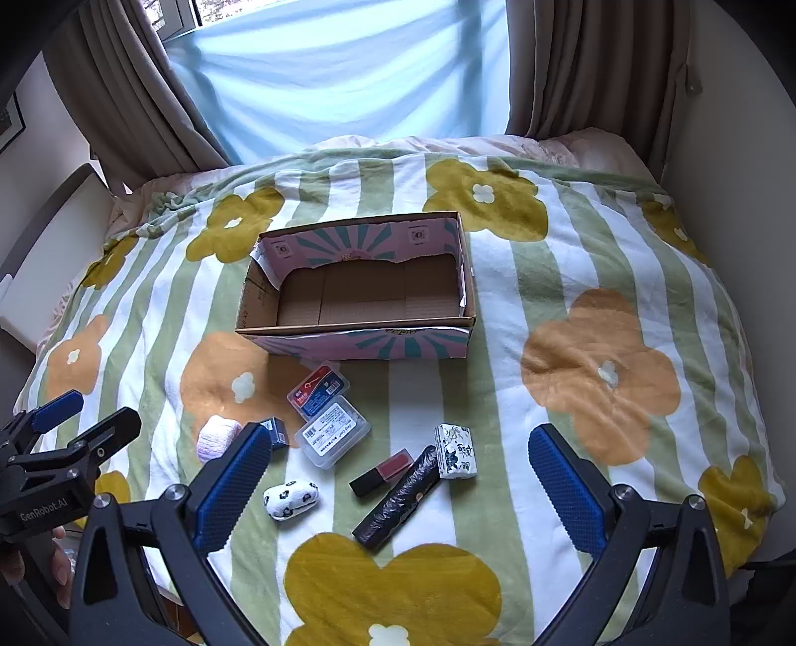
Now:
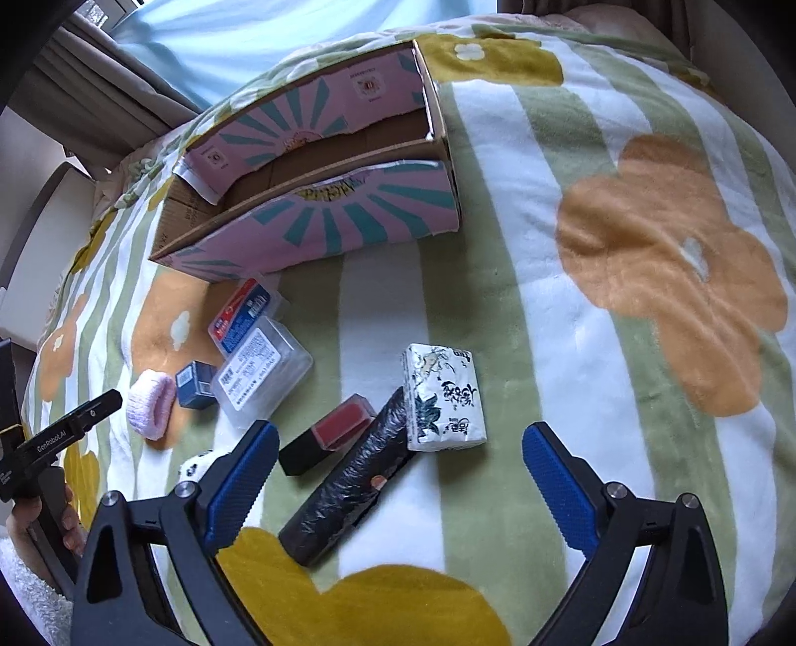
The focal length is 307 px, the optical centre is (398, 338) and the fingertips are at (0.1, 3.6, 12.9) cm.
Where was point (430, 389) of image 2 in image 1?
[452, 447]
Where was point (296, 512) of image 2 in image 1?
[366, 517]
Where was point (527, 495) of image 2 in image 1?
[499, 503]
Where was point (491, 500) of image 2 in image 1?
[479, 505]
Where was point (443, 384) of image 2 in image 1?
[457, 445]
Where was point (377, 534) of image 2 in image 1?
[416, 527]
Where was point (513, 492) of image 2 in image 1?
[490, 501]
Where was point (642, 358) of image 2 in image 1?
[563, 434]
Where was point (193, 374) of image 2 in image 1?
[273, 427]
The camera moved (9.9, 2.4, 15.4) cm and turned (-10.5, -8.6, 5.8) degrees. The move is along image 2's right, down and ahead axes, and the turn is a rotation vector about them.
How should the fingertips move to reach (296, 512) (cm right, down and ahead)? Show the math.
In image 1: (366, 517)
Lens distortion: too large to triangulate
Estimated depth ≈ 17.5 cm
Right of the camera ≈ -6.9 cm
Down from the camera ≈ 11.8 cm
Offset = (right, down, depth) − fingertips = (-6.9, 11.8, 17.5) − (0.1, 3.6, 12.9) = (-7.0, 8.2, 4.6) cm
If I closed now, would that point be between the fingertips? no
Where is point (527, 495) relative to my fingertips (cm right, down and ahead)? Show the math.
In image 1: (499, 503)
Lens distortion: too large to triangulate
Estimated depth ≈ 15.4 cm
Right of the camera ≈ 7.7 cm
Down from the camera ≈ 9.4 cm
Offset = (right, down, depth) − fingertips = (7.7, 9.4, 15.4) − (0.1, 3.6, 12.9) = (7.6, 5.8, 2.5) cm
If I closed now, would that point be between the fingertips? no
